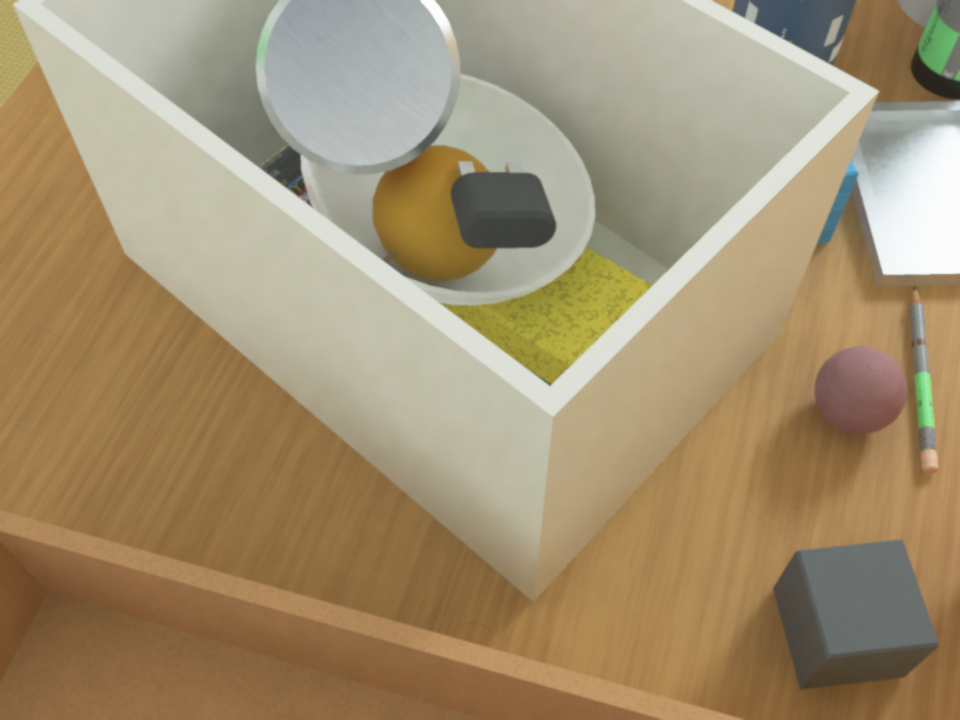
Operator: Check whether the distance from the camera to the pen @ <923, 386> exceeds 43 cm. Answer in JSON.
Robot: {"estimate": true}
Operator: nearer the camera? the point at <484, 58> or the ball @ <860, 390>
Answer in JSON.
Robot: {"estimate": "ball @ <860, 390>"}
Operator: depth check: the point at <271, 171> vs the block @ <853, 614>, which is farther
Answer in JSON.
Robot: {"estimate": "point at <271, 171>"}
